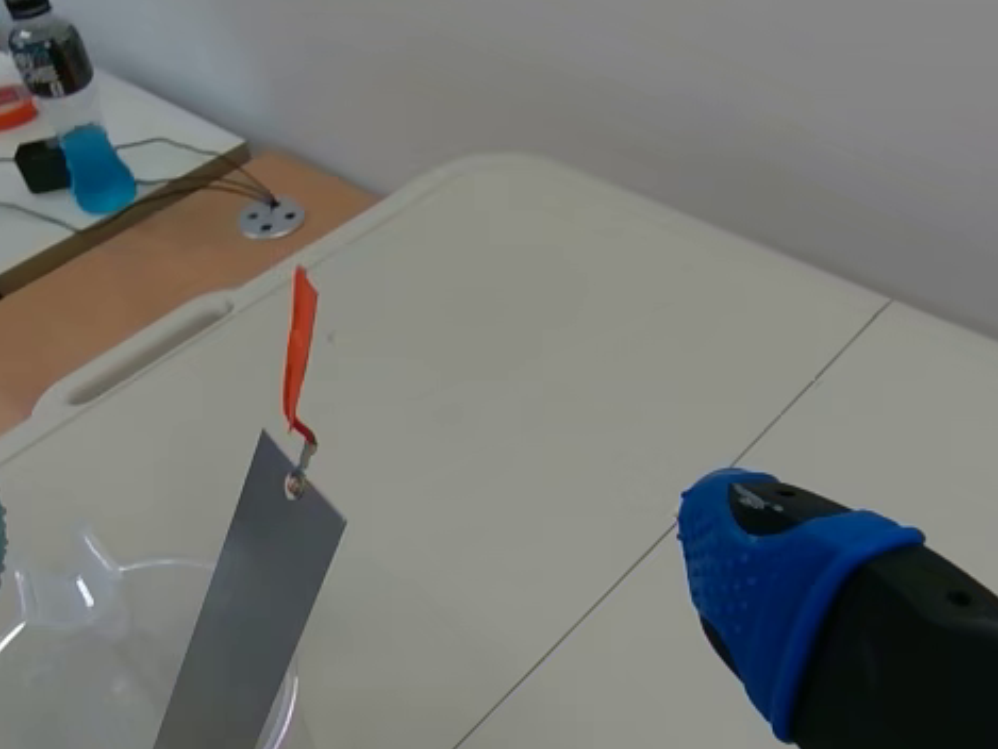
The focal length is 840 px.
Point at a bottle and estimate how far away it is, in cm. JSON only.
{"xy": [50, 56], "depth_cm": 79.5}
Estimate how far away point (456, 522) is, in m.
0.353
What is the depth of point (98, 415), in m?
0.411
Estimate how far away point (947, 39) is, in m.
0.442
